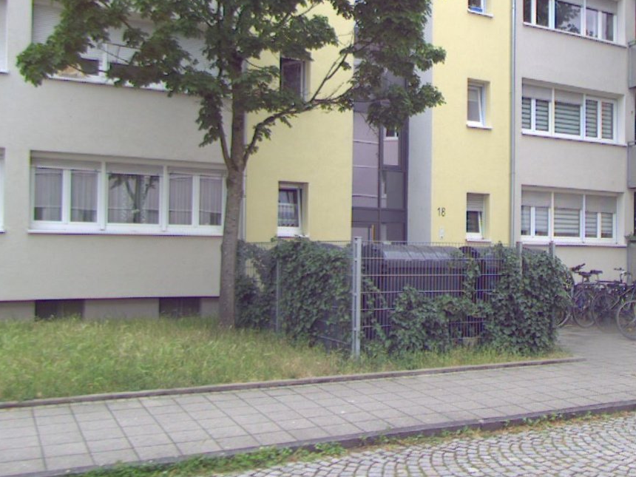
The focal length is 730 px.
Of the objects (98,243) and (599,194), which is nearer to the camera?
(98,243)

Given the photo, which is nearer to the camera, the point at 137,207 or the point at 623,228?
the point at 137,207

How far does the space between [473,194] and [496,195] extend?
600mm

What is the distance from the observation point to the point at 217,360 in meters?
7.95

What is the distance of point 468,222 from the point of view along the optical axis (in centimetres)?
1850

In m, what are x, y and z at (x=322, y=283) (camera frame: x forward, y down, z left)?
(9.37, 0.55, -0.07)

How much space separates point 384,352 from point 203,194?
8.12 meters

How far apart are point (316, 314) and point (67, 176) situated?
721 centimetres

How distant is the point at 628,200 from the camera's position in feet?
66.4

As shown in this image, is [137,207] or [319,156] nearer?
[137,207]

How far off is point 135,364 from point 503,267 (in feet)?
15.8

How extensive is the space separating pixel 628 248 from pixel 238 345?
14.9m

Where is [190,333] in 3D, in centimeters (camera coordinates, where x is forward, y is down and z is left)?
(1000, 122, 168)

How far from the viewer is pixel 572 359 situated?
9.10 meters

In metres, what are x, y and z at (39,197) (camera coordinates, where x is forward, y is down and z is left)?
(14.59, -0.74, 5.23)

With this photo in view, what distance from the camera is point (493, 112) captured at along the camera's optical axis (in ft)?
59.8

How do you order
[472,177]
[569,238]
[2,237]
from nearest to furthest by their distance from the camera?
[2,237], [472,177], [569,238]

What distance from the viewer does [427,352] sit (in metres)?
8.82

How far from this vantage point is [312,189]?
16.2 metres

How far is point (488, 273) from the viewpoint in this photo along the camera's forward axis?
9676 mm

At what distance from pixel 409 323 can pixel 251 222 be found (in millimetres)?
7348

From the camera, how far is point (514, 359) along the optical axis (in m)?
8.96

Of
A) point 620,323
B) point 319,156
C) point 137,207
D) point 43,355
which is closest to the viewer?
point 43,355
